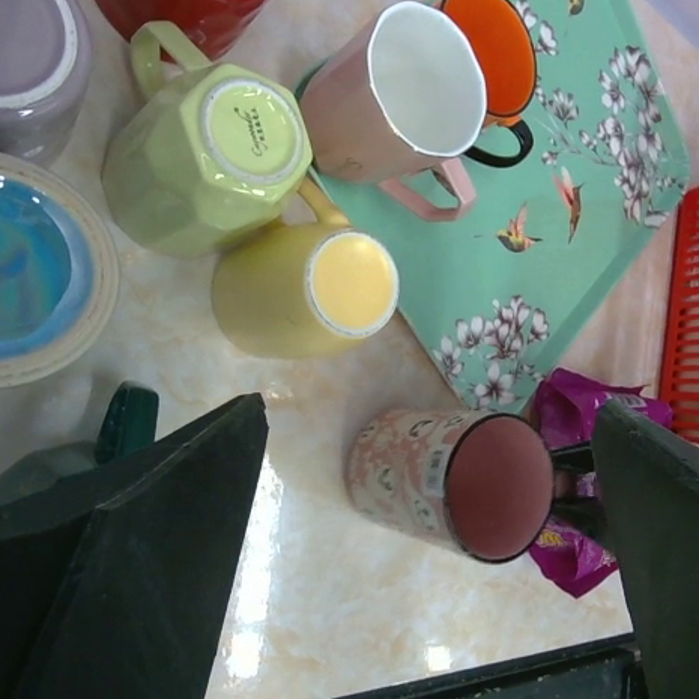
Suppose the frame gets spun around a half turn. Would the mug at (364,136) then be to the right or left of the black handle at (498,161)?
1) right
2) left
1
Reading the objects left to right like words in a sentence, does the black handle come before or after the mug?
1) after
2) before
1
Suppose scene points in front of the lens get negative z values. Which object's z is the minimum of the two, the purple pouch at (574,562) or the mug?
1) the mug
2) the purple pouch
2
